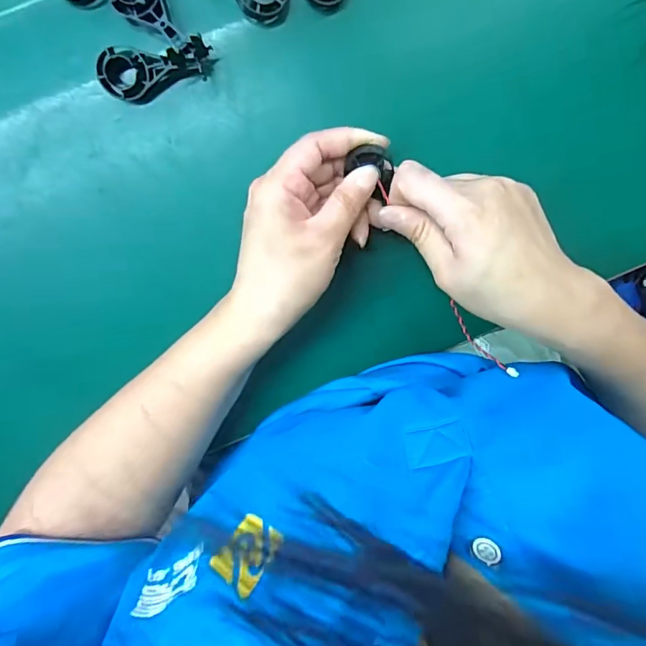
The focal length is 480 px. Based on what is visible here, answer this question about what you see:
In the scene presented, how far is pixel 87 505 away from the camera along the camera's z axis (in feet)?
0.903

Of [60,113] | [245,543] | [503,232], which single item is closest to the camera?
[245,543]

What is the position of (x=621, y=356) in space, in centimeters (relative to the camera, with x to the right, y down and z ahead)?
(15.8, 1.7, 24.4)

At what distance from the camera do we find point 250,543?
0.192m

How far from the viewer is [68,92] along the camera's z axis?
0.290 meters

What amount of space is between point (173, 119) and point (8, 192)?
109 millimetres

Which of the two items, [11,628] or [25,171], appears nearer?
[11,628]

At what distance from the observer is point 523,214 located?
0.242 meters

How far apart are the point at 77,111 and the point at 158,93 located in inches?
1.90

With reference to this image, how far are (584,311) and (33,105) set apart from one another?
1.103ft

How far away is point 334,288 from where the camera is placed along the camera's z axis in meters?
0.319

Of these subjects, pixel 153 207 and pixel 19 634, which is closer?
pixel 19 634

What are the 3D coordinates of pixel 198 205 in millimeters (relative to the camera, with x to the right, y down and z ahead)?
(-81, -79, 317)

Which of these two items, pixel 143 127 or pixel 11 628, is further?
pixel 143 127

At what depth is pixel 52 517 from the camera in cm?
27.8

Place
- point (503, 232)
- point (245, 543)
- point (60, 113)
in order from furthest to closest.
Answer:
point (60, 113) > point (503, 232) > point (245, 543)

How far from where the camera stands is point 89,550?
277 mm

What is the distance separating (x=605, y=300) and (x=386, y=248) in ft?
0.443

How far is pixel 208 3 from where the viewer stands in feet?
0.922

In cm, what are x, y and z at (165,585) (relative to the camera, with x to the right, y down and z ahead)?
(-6.0, 10.1, 20.1)

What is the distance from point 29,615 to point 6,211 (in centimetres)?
22.3

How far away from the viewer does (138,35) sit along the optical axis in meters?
0.280

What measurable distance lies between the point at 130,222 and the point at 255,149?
9.6 centimetres
